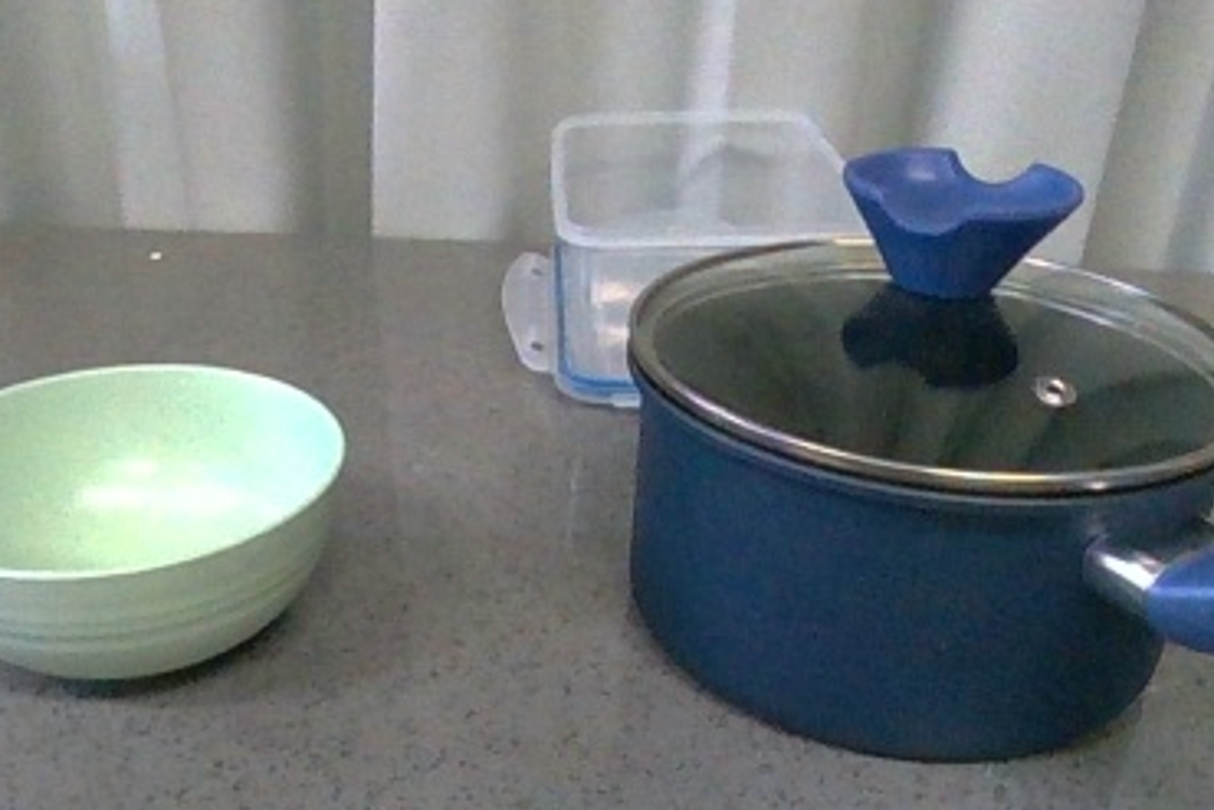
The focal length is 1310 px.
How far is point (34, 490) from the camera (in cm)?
43.3
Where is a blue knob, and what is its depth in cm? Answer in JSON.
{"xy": [949, 234], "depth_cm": 33.5}
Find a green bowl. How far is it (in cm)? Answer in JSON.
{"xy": [106, 523], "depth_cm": 44.2}
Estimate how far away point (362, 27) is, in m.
0.721
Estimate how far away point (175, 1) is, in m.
0.706
